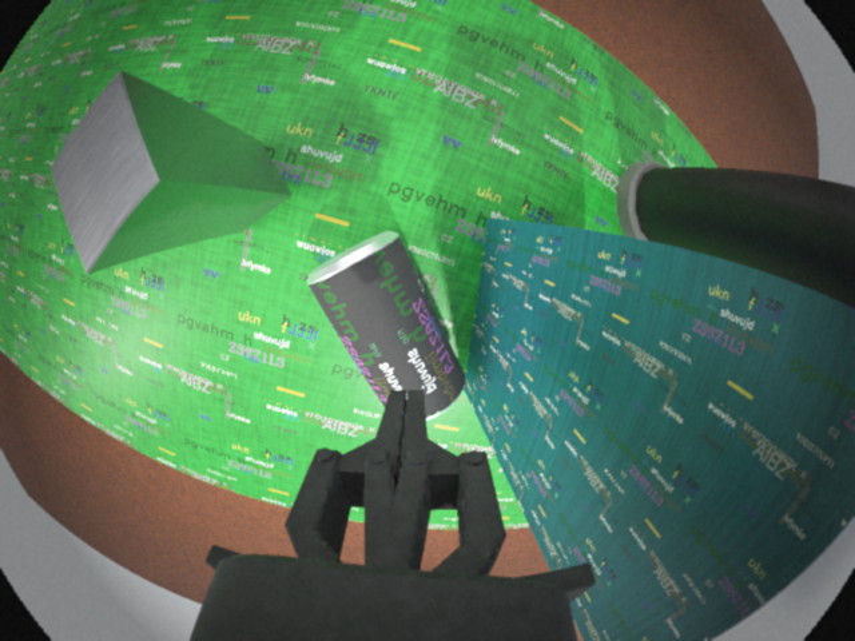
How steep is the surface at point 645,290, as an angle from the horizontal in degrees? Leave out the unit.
90
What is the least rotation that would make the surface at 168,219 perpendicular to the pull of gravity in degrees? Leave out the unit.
90
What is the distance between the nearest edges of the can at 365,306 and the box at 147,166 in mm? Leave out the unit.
55
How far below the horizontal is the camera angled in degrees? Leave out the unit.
68
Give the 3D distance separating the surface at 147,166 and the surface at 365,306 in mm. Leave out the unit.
128
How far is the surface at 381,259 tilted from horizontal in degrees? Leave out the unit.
33
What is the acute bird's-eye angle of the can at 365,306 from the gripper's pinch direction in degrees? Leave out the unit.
67
